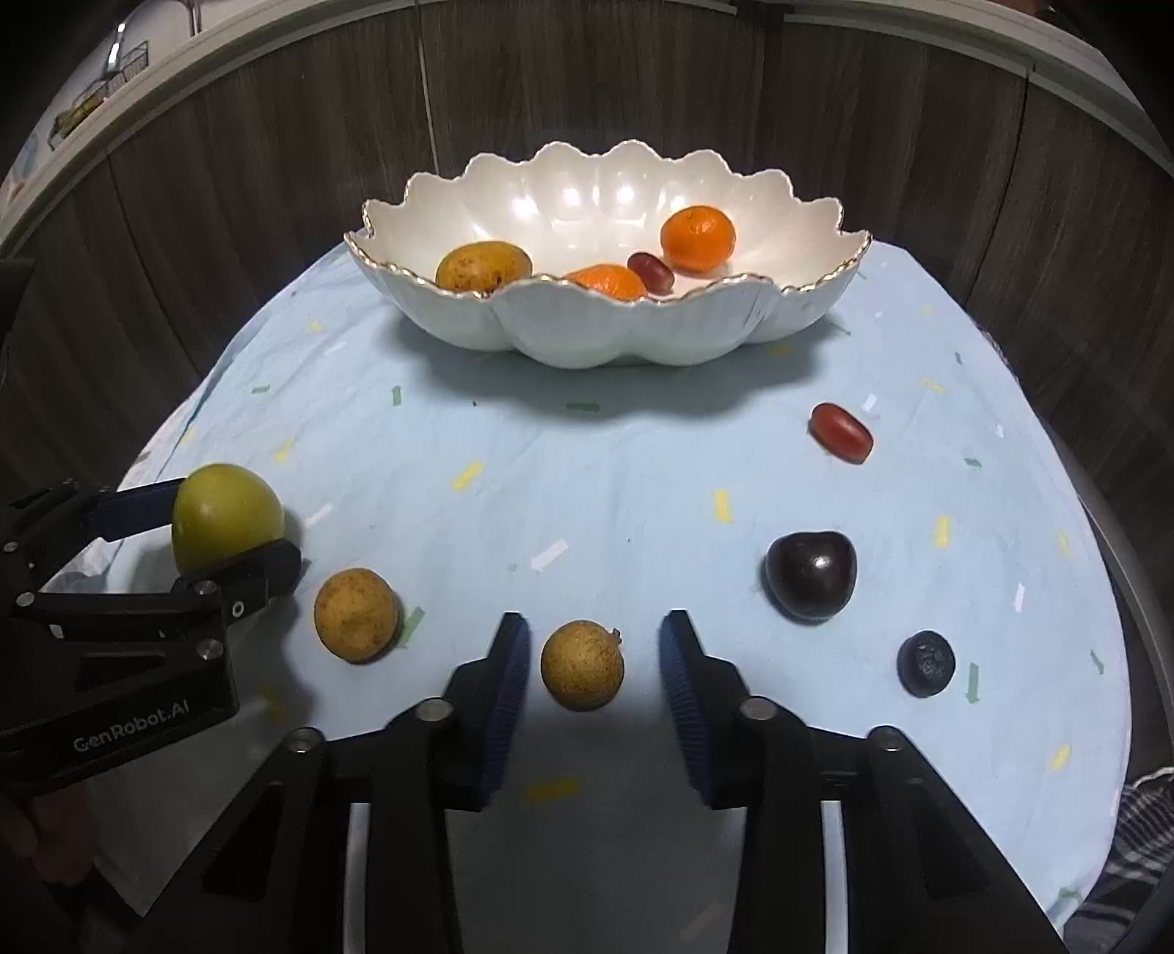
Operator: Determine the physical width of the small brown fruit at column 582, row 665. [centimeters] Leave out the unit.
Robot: 2.1
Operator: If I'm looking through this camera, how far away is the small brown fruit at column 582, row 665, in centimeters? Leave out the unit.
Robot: 10.6
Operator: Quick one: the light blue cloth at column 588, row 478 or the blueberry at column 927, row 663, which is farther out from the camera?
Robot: light blue cloth
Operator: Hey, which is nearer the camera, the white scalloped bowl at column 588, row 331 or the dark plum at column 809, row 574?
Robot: dark plum
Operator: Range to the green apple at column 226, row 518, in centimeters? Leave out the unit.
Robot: 10.9
